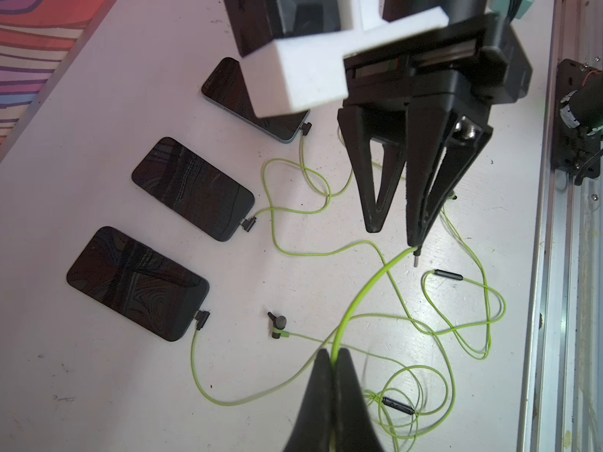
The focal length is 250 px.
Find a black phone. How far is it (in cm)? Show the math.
Pixel: (121, 272)
Opposite edges: (82, 251), (195, 314)
Apparent size = √((195 - 82)² + (314 - 251)²) = 129 px
Real size ≈ 15.0 cm
Distance = focal length · real size / apparent size = 250 · 15.0 / 129 = 29.1 cm
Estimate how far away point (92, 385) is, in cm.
27.0
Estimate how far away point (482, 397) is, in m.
0.298
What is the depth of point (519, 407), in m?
0.298
